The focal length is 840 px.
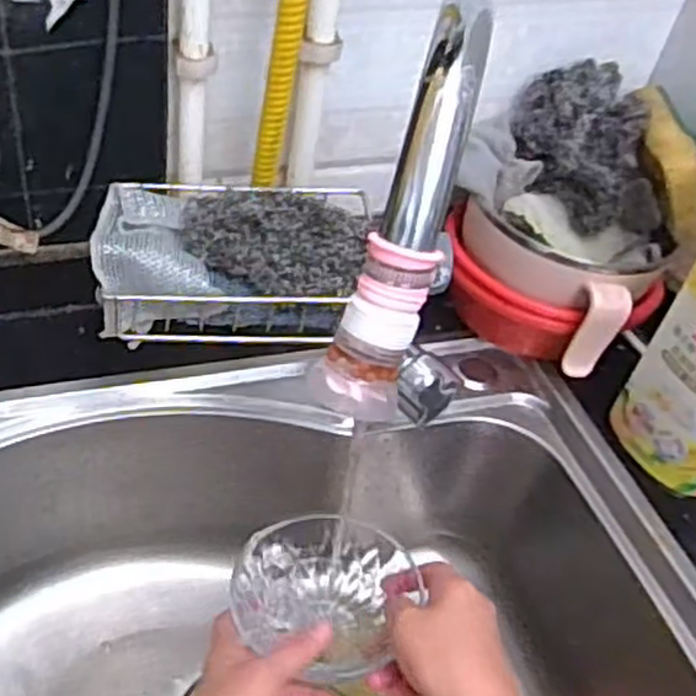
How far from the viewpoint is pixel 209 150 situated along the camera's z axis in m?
0.67

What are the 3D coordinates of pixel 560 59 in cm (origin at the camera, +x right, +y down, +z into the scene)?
(15.7, -22.0, 71.8)

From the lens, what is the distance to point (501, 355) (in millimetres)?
730

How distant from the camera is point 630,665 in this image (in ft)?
1.99

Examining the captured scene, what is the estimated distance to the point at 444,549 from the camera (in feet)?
2.48

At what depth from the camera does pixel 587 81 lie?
0.70 m

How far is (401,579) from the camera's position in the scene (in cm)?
55.2

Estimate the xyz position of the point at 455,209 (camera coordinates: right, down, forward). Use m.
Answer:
(0.080, -0.108, 0.720)

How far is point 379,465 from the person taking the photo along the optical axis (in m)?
0.69

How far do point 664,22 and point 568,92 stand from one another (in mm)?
108

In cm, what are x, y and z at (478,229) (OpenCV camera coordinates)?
(9.8, -9.0, 70.9)

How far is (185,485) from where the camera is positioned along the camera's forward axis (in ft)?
2.33

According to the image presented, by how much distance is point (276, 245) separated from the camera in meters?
0.53
